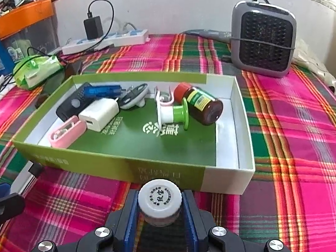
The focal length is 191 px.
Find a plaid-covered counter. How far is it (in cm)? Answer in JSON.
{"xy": [314, 157], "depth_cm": 16.1}
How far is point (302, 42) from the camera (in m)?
0.354
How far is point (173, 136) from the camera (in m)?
0.197
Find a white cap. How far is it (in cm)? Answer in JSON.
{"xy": [160, 197], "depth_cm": 10.9}
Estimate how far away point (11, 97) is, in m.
0.331
